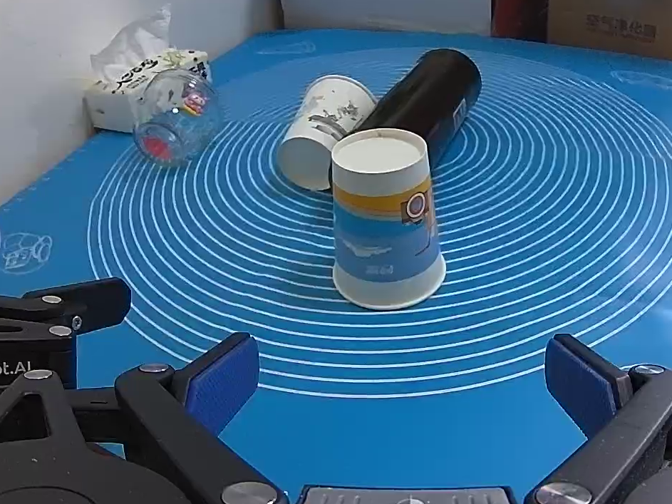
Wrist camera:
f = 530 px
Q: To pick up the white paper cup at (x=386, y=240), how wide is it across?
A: Around 5.4 centimeters.
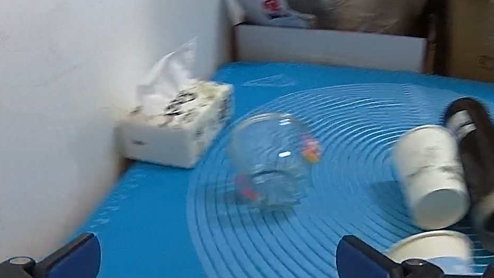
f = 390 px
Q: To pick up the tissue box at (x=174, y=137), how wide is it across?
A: Around 7.0 centimeters.
